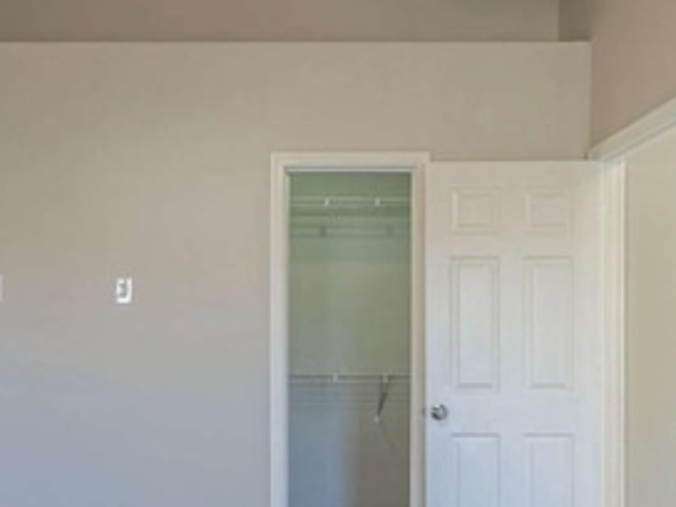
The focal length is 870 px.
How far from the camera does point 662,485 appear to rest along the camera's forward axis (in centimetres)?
392

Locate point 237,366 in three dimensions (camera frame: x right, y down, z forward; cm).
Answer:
(-46, 51, 387)

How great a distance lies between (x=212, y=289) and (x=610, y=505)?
2.01 metres

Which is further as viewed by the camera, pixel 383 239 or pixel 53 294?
pixel 383 239

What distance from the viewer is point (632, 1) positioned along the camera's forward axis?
143 inches

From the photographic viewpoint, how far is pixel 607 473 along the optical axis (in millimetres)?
3813

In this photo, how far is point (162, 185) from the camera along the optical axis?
3.92 m

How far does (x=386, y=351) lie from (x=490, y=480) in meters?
1.83

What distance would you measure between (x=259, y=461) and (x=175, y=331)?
0.70m

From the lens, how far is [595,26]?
399 cm

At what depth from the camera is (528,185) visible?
3888 millimetres

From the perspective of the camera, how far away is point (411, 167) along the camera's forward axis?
157 inches

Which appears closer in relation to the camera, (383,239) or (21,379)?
(21,379)

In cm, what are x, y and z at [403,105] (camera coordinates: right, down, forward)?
(29, -65, 399)

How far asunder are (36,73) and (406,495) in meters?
3.29

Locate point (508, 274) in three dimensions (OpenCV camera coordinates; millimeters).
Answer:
(742, 100, 3860)

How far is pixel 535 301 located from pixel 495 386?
0.41m

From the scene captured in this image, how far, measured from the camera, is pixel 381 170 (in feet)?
13.2

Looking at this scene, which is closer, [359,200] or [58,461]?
[58,461]

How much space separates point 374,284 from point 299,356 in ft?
2.16

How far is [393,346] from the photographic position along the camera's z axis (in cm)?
555
